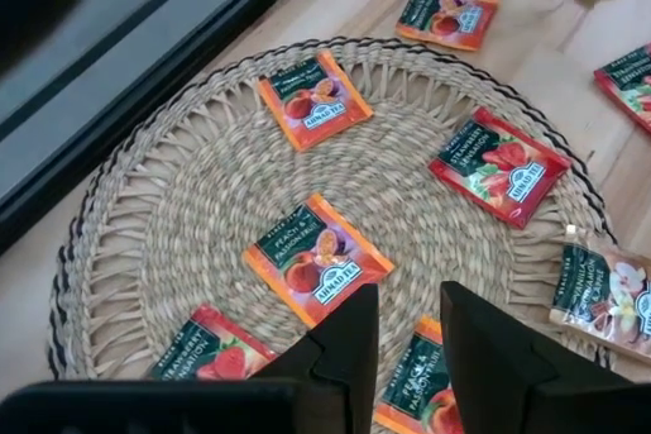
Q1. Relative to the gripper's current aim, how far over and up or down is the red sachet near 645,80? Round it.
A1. Right 19 cm and up 6 cm

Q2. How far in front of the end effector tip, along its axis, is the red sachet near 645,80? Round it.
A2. 23 cm

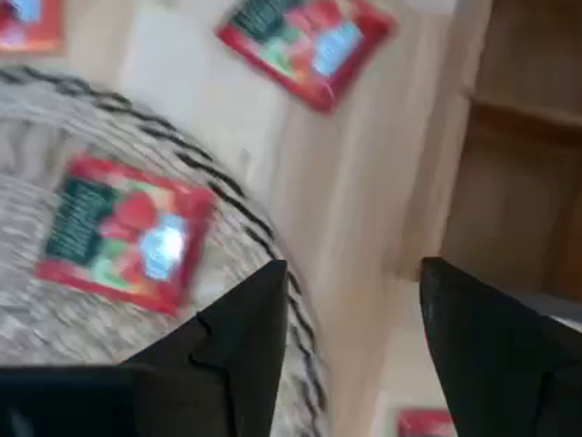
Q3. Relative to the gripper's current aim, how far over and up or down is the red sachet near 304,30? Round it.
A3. Left 2 cm and up 6 cm

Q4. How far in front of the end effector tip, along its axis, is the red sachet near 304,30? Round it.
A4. 16 cm

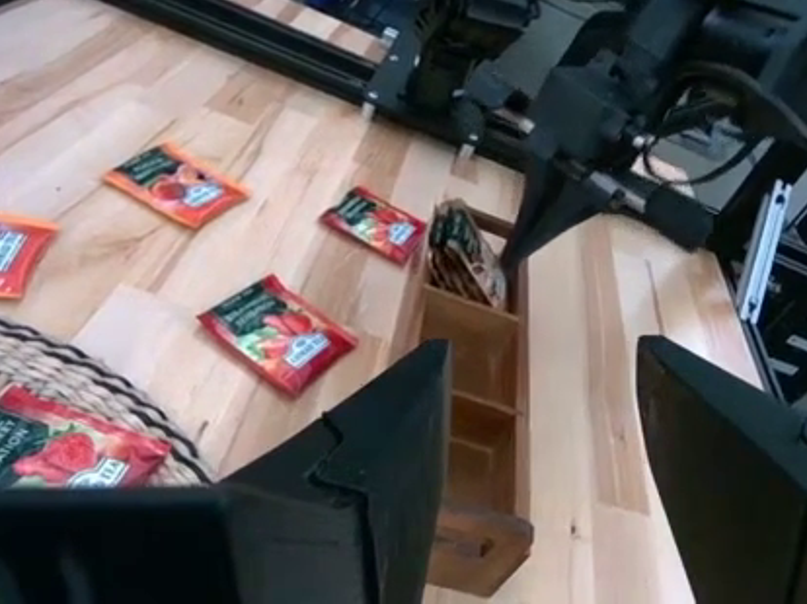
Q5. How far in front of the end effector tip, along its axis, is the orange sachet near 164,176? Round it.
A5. 34 cm

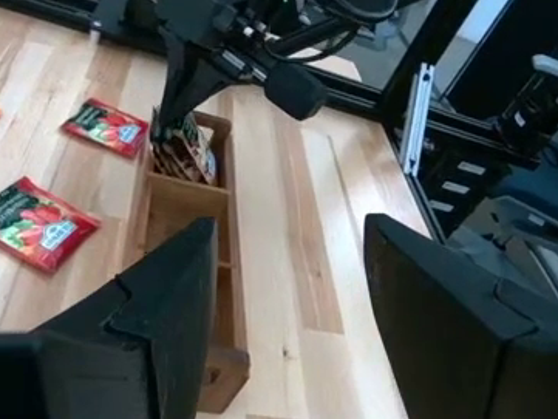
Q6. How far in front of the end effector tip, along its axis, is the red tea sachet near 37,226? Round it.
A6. 24 cm

